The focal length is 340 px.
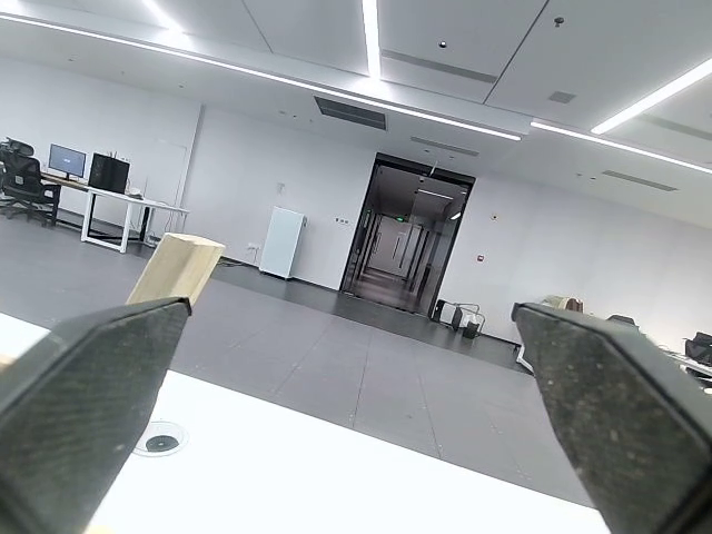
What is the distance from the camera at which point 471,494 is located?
0.397 meters

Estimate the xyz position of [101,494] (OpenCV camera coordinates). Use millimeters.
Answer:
(-47, 39, 63)

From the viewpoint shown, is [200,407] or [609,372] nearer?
[609,372]

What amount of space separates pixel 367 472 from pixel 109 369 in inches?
15.08

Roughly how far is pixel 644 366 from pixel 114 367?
0.093 metres

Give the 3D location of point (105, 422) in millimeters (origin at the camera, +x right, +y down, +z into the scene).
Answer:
(-46, 25, 62)

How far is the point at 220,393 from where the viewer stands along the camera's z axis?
0.460 m

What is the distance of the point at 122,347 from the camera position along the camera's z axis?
0.066 metres

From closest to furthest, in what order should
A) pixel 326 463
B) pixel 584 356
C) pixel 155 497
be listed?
pixel 584 356 < pixel 155 497 < pixel 326 463

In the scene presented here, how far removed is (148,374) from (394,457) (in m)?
0.414

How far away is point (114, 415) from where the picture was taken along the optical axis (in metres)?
0.065

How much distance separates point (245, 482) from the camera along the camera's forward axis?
325mm

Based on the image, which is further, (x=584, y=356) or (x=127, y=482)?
(x=127, y=482)

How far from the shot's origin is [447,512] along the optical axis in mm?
357

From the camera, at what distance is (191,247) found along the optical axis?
199 mm

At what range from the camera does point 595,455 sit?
0.208 ft

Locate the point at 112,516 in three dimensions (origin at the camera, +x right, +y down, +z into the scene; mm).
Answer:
(-184, 175, 255)

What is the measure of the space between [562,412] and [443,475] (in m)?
0.409

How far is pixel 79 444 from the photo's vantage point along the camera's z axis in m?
0.056

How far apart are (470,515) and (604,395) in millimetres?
385

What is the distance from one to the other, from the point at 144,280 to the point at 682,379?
23.2 cm

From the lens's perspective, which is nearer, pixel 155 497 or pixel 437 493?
pixel 155 497

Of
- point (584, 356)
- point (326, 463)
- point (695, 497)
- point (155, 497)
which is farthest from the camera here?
point (326, 463)
